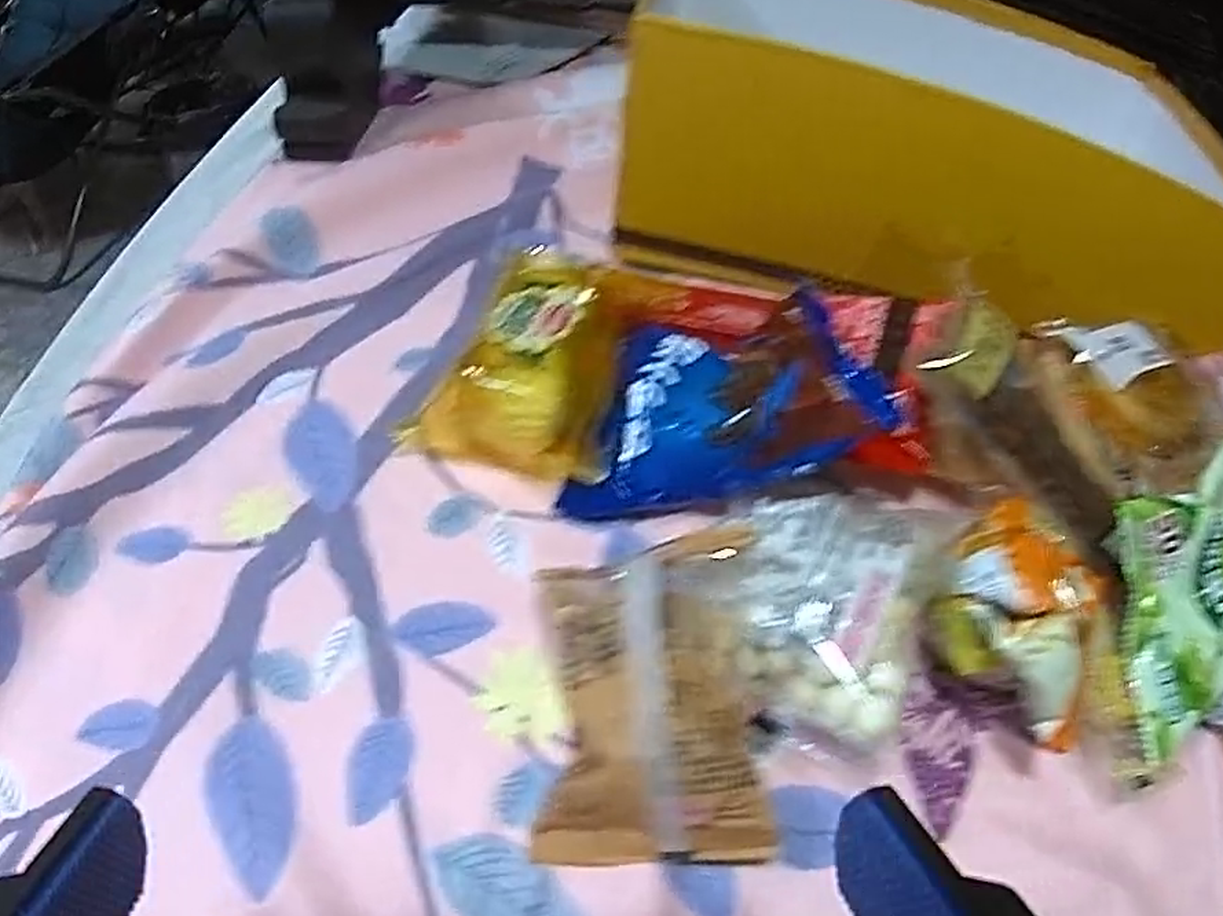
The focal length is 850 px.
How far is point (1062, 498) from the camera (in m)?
0.24
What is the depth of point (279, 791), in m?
0.23
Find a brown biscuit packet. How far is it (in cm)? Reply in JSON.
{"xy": [659, 779], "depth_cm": 19.5}
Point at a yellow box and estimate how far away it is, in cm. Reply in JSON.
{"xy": [827, 120], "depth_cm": 27.6}
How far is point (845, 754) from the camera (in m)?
0.23
